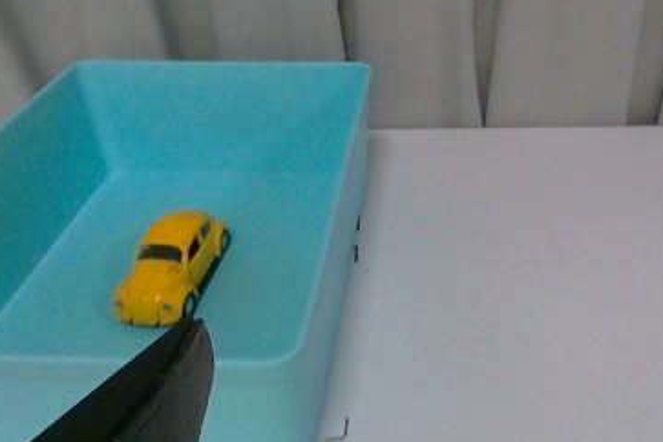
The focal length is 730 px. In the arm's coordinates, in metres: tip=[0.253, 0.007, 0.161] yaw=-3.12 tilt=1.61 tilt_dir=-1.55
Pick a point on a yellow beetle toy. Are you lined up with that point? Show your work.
Yellow beetle toy: pixel (174, 263)
Spot straight below the gripper: below the picture
Offset right in the picture: about -0.160 m
Offset up in the picture: about 0.289 m
Picture right, in the arm's axes = (cos(yaw), sin(yaw)) = (cos(-3.12), sin(-3.12)) = (-1.000, -0.022)
Picture up, in the arm's axes = (-sin(yaw), cos(yaw)) = (0.022, -1.000)
Move = offset right * picture right + offset up * picture up = -0.160 * (-1.000, -0.022) + 0.289 * (0.022, -1.000) = (0.166, -0.285) m
Goal = tip + move = (0.253, 0.007) + (0.166, -0.285) = (0.419, -0.278) m
Distance to move = sqrt(0.166^2 + (-0.285)^2) = 0.330 m
Lined up (within 0.02 m)? 0.330 >= 0.02, so no
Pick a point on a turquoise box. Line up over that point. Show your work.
Turquoise box: pixel (309, 342)
Spot straight below the gripper: below the picture
Offset right in the picture: about -0.056 m
Offset up in the picture: about 0.165 m
Picture right, in the arm's axes = (cos(yaw), sin(yaw)) = (cos(-3.12), sin(-3.12)) = (-1.000, -0.022)
Picture up, in the arm's axes = (-sin(yaw), cos(yaw)) = (0.022, -1.000)
Move = offset right * picture right + offset up * picture up = -0.056 * (-1.000, -0.022) + 0.165 * (0.022, -1.000) = (0.060, -0.164) m
Goal = tip + move = (0.253, 0.007) + (0.060, -0.164) = (0.313, -0.157) m
Distance to move = sqrt(0.060^2 + (-0.164)^2) = 0.175 m
Lined up to begin with (within 0.02 m)? 0.175 >= 0.02, so no
